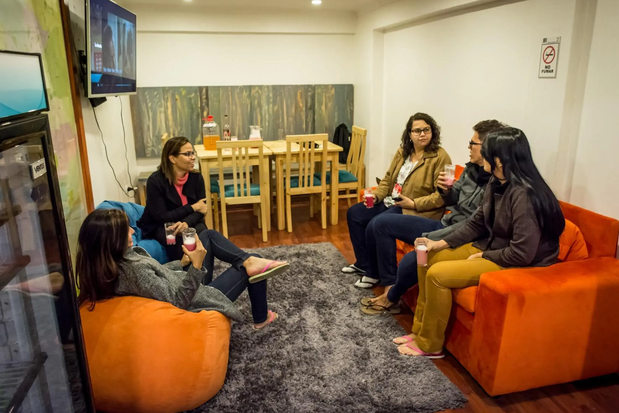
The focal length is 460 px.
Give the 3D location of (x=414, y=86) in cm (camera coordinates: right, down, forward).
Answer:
(105, -121, 457)

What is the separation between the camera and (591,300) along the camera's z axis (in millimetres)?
2003

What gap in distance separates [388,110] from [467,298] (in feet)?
11.2

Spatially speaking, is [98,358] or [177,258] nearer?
[98,358]

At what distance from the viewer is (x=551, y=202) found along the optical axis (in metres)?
2.05

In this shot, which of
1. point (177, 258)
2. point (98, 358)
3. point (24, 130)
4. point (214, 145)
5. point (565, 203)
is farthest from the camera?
point (214, 145)

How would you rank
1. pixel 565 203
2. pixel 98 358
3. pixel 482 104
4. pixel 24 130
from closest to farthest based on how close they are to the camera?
1. pixel 24 130
2. pixel 98 358
3. pixel 565 203
4. pixel 482 104

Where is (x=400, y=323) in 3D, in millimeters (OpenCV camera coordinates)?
(544, 694, 2719)

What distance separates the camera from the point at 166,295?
192cm

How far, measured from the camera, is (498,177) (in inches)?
86.4

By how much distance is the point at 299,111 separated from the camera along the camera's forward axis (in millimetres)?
5512

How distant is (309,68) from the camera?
5.54m

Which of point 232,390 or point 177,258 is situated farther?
point 177,258

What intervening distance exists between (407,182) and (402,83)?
203cm

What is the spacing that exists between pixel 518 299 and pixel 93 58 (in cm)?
270

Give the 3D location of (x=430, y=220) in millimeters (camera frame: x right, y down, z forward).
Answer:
(753, 90, 2839)

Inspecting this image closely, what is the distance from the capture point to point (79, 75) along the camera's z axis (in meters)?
2.90

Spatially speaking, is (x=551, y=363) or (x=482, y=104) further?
(x=482, y=104)

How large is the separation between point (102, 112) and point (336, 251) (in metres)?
2.20

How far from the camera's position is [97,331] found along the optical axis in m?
1.77

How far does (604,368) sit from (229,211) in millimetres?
3863

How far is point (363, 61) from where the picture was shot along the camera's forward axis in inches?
210

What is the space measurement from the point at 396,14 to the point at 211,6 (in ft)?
6.74
